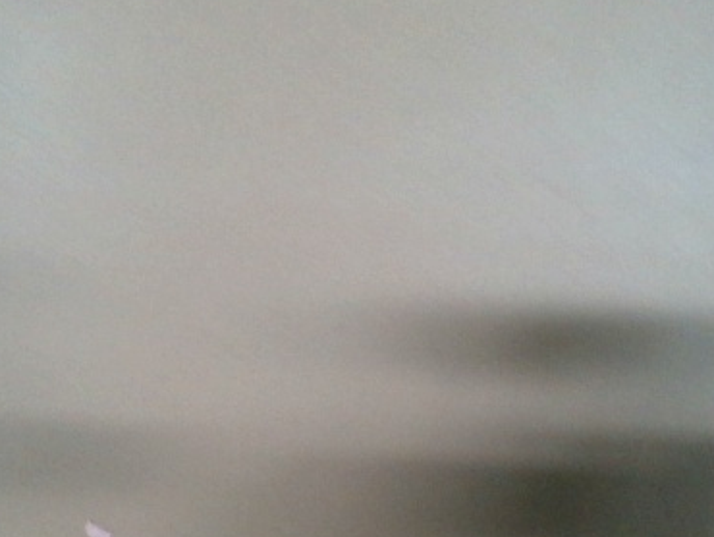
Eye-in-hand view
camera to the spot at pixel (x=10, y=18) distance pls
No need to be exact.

About 0.32 m.

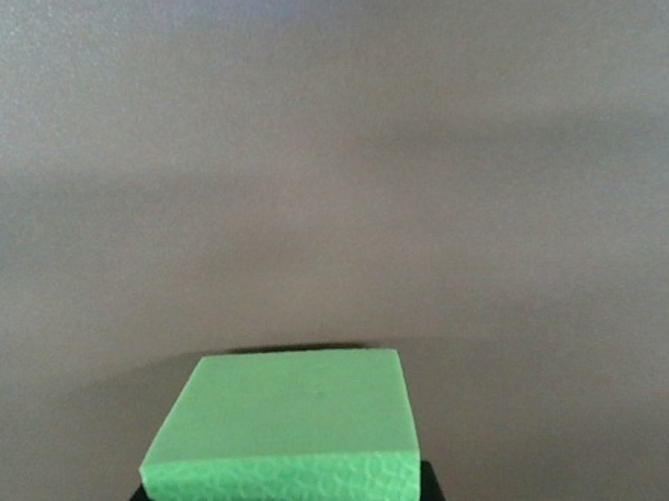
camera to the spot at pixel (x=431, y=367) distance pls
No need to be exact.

About 0.19 m.

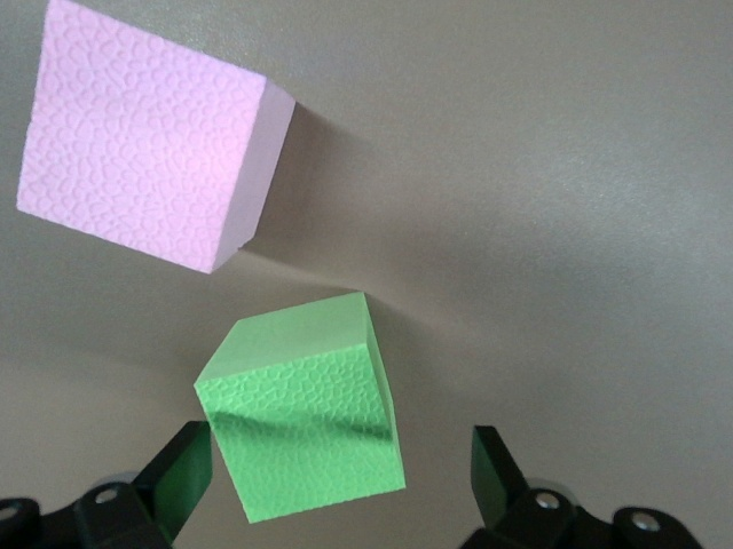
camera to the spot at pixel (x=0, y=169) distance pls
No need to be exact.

About 0.18 m.

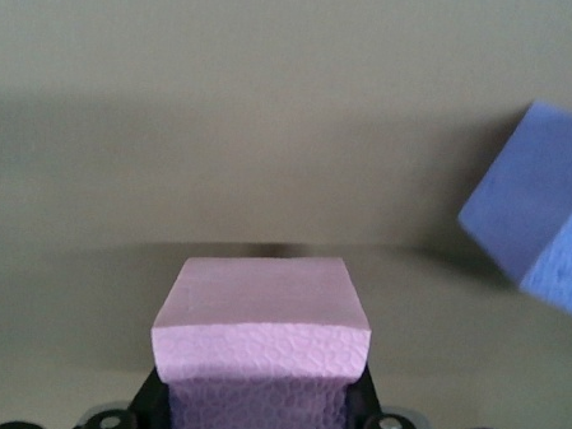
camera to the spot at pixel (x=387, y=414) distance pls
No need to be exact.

About 0.12 m.

